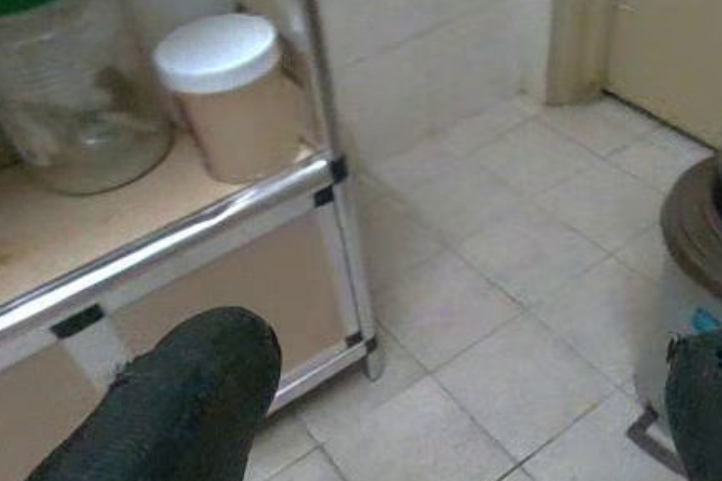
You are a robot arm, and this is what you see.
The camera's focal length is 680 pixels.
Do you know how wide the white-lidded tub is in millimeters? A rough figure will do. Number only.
102

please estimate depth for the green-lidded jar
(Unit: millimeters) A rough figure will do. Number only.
592

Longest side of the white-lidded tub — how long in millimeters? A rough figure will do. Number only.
156

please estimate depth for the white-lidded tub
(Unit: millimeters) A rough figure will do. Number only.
608

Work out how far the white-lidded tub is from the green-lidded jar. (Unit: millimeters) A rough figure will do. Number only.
154

